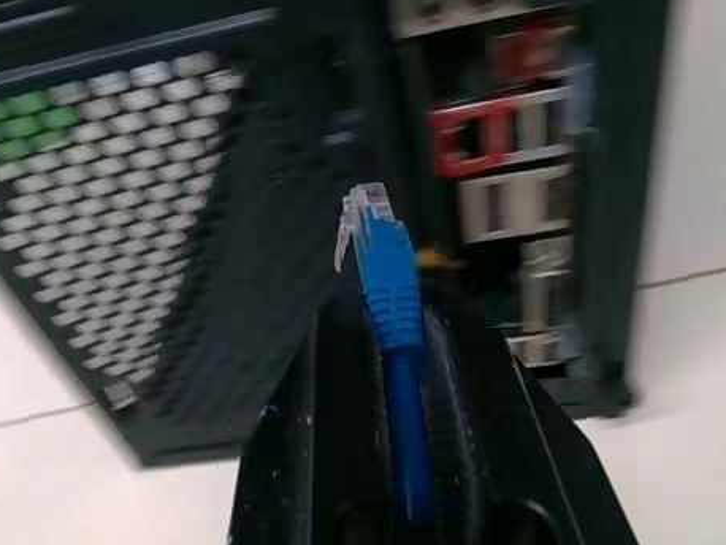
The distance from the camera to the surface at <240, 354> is 8.2 inches.
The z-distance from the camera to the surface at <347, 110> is 6.1 inches.
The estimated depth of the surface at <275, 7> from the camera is 5.3 inches.
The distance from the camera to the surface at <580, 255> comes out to 7.6 inches.
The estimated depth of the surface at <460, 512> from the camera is 2.6 inches.
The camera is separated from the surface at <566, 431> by 2.7 inches.
